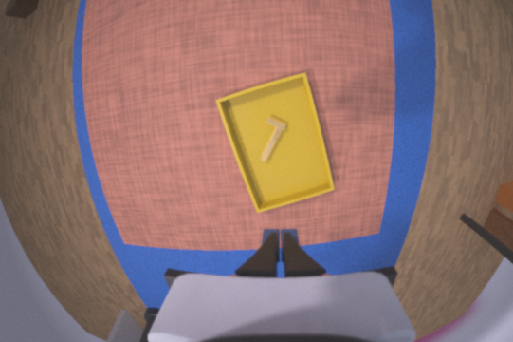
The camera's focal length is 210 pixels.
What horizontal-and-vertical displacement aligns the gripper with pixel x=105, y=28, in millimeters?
Left 224 millimeters; up 188 millimeters.
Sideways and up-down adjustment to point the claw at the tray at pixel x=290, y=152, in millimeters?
Right 12 millimeters; up 18 millimeters.
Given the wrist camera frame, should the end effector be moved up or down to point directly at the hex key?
Up.
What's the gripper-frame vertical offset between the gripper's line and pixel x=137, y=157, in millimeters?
Up 15 millimeters.
